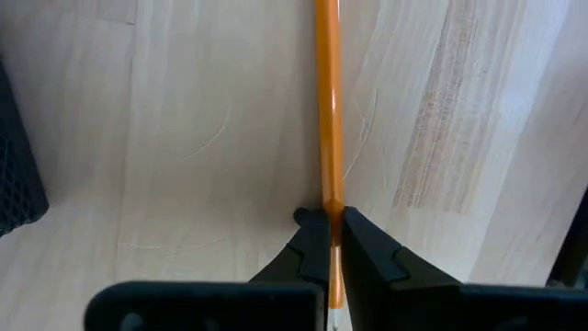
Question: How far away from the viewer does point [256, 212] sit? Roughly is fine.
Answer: I'd say 0.08 m.

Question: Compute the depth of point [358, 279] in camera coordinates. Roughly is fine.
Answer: It's about 0.07 m away.

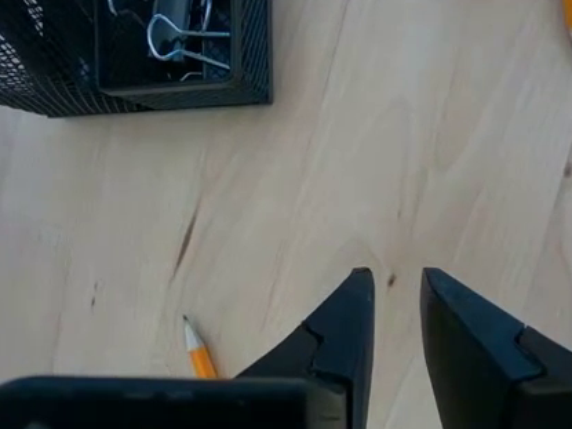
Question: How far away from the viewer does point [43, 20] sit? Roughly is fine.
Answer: I'd say 0.16 m.

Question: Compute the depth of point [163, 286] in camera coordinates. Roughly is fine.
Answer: It's about 0.20 m away.

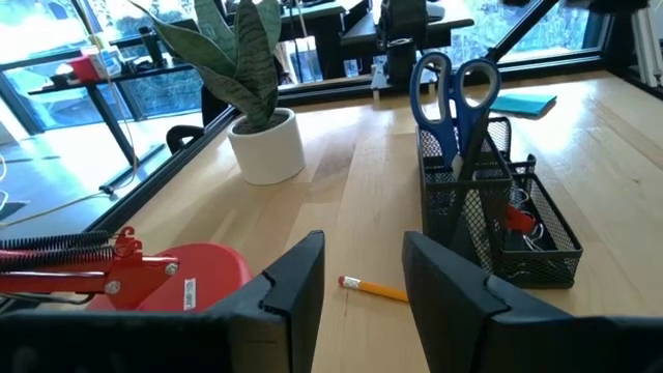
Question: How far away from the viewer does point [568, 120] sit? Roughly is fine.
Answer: I'd say 0.46 m.

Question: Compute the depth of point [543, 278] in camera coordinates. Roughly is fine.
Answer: It's about 0.24 m away.

